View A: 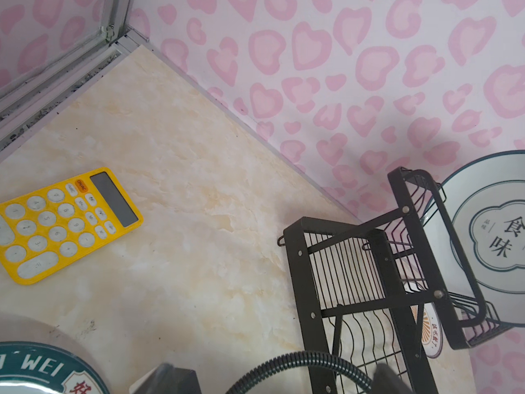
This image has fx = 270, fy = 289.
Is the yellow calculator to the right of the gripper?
nope
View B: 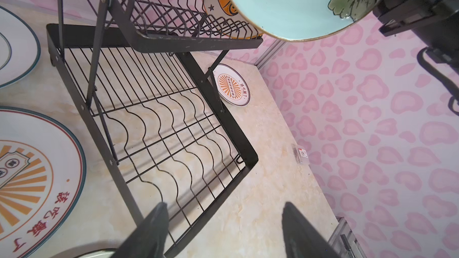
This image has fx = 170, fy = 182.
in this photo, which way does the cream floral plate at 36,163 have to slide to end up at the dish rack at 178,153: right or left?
right
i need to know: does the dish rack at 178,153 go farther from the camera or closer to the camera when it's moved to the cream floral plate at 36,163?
closer
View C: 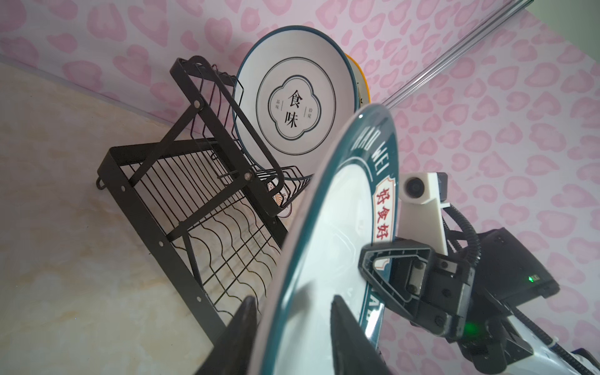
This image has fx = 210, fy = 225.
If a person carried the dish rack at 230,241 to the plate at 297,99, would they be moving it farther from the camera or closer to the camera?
closer
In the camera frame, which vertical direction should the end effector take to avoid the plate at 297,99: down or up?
down
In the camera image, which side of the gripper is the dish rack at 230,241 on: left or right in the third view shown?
left
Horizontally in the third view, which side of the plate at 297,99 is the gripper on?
left
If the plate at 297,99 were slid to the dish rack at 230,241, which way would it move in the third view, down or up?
down
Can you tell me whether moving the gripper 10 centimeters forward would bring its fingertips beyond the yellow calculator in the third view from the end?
nope
